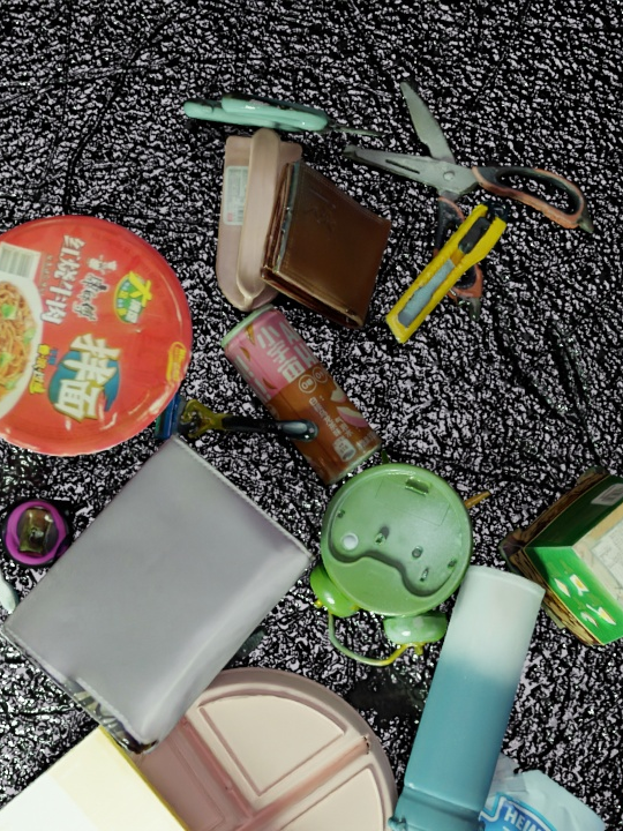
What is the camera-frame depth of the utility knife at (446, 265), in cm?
88.2
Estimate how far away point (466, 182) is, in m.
0.904
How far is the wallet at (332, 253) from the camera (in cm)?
85.8
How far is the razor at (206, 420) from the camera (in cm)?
84.6
